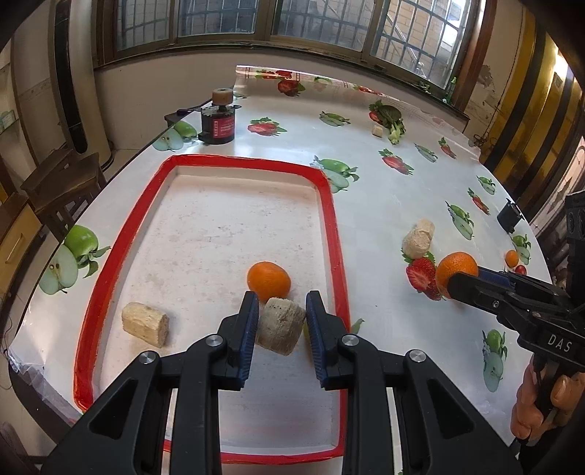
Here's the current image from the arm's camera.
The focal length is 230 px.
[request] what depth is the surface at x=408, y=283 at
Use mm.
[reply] 223 mm.
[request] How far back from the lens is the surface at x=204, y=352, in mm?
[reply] 72 mm.
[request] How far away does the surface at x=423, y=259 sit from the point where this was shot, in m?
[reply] 0.248 m.
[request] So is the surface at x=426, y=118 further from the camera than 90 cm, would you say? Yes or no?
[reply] No.
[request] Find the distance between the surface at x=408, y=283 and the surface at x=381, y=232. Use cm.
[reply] 7.5 cm.
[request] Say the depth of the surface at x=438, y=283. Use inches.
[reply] 5.3 in.
